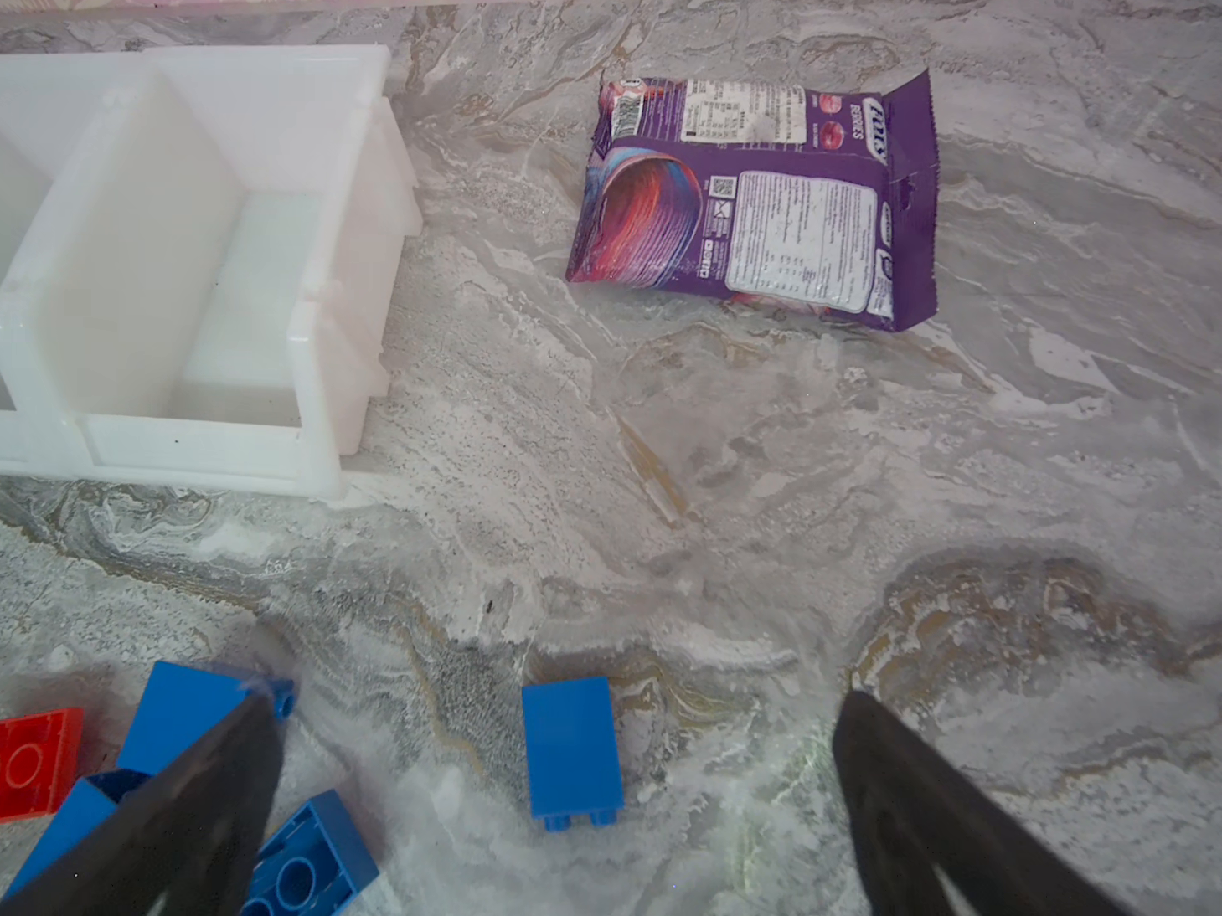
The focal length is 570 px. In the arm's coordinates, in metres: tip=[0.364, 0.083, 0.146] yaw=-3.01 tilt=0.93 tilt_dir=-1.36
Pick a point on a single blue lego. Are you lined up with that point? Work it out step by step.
Single blue lego: at (570, 749)
Going straight down, the gripper lands at: (578, 712)
Gap right in the picture ≈ -0.002 m
Gap up in the picture ≈ -0.011 m
Picture right, in the arm's axes = (cos(yaw), sin(yaw)) = (cos(-3.01), sin(-3.01)) = (-0.991, -0.131)
Picture up, in the arm's axes = (-sin(yaw), cos(yaw)) = (0.131, -0.991)
Move = gap right × picture right + gap up × picture up = -0.002 × (-0.991, -0.131) + (-0.011) × (0.131, -0.991) = (0.001, 0.011) m
Goal = tip + move = (0.364, 0.083) + (0.001, 0.011) = (0.365, 0.094) m
Distance to move = √(0.001² + 0.011²) = 0.011 m
Lined up (within 0.02 m)? 0.011 < 0.02, so yes
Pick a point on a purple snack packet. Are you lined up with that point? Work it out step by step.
Purple snack packet: at (753, 201)
Going straight down, the gripper lands at: (578, 712)
Gap right in the picture ≈ 0.086 m
Gap up in the picture ≈ 0.195 m
Picture right, in the arm's axes = (cos(yaw), sin(yaw)) = (cos(-3.01), sin(-3.01)) = (-0.991, -0.131)
Picture up, in the arm's axes = (-sin(yaw), cos(yaw)) = (0.131, -0.991)
Move = gap right × picture right + gap up × picture up = 0.086 × (-0.991, -0.131) + 0.195 × (0.131, -0.991) = (-0.060, -0.205) m
Goal = tip + move = (0.364, 0.083) + (-0.060, -0.205) = (0.304, -0.122) m
Distance to move = √((-0.060)² + (-0.205)²) = 0.214 m
Lined up (within 0.02 m)? 0.214 ≥ 0.02, so no
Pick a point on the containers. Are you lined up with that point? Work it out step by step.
Containers: at (47, 444)
Going straight down, the gripper lands at: (578, 712)
Gap right in the picture ≈ -0.214 m
Gap up in the picture ≈ 0.092 m
Picture right, in the arm's axes = (cos(yaw), sin(yaw)) = (cos(-3.01), sin(-3.01)) = (-0.991, -0.131)
Picture up, in the arm's axes = (-sin(yaw), cos(yaw)) = (0.131, -0.991)
Move = gap right × picture right + gap up × picture up = -0.214 × (-0.991, -0.131) + 0.092 × (0.131, -0.991) = (0.224, -0.063) m
Goal = tip + move = (0.364, 0.083) + (0.224, -0.063) = (0.588, 0.020) m
Distance to move = √(0.224² + (-0.063)²) = 0.233 m
Lined up (within 0.02 m)? 0.233 ≥ 0.02, so no
